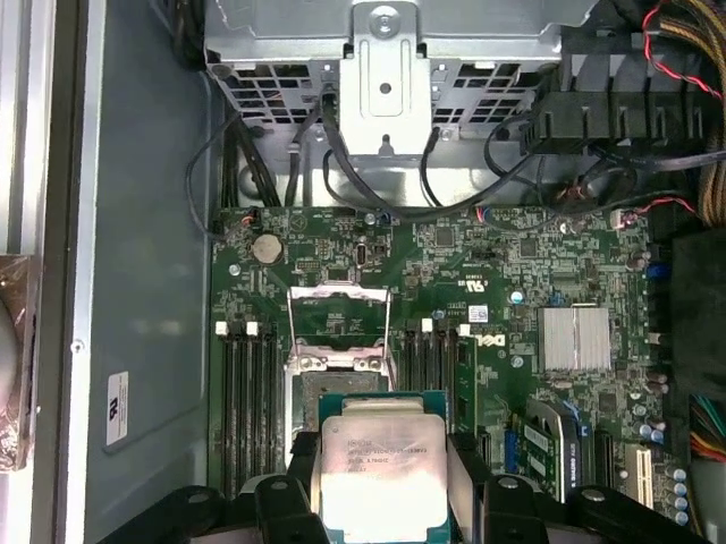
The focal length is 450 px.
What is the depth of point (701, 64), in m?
0.23
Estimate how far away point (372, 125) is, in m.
0.24
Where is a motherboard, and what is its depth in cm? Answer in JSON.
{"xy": [511, 314], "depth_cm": 30.9}
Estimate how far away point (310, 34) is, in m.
0.24
